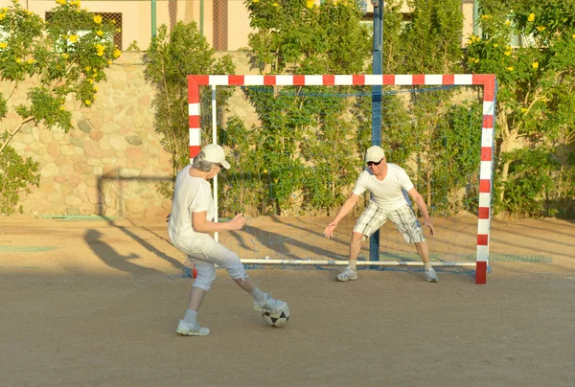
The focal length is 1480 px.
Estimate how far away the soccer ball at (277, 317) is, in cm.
1131.1
